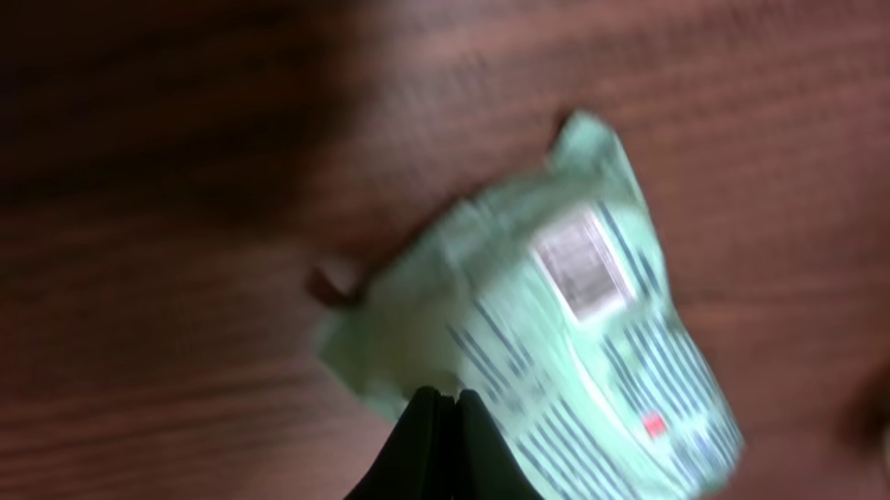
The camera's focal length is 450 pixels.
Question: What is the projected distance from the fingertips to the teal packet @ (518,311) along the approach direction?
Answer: The remaining forward travel before the fingers are even with the teal packet @ (518,311) is 0.011 meters.

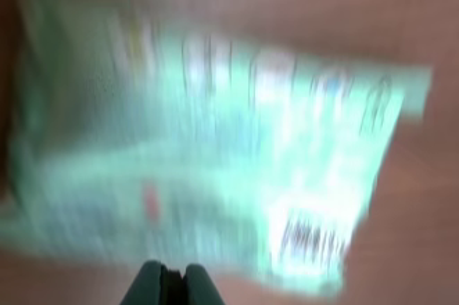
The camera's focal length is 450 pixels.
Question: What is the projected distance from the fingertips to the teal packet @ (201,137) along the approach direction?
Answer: The remaining forward travel before the fingers are even with the teal packet @ (201,137) is 0.051 meters.

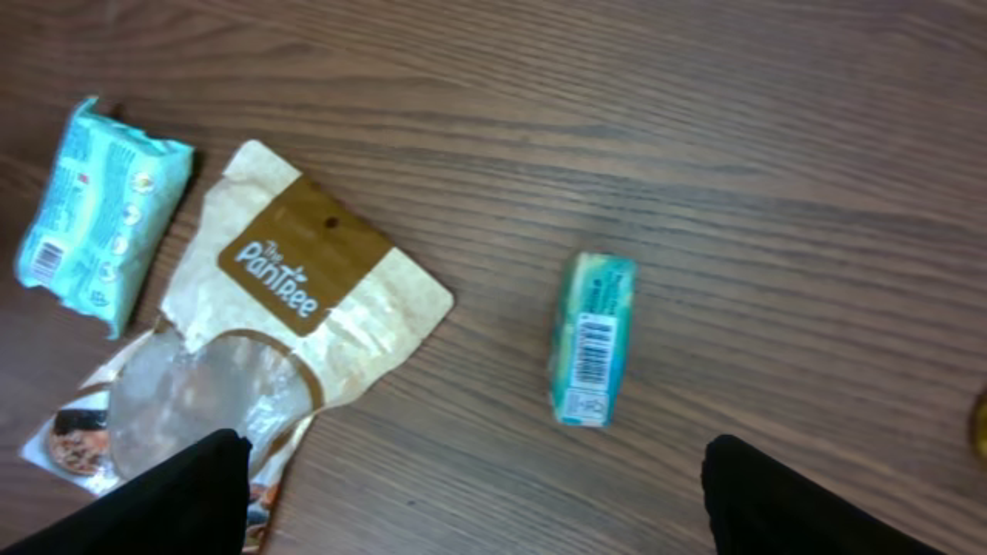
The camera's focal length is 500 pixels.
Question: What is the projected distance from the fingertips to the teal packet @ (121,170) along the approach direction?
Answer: The remaining forward travel before the fingers are even with the teal packet @ (121,170) is 0.204 meters.

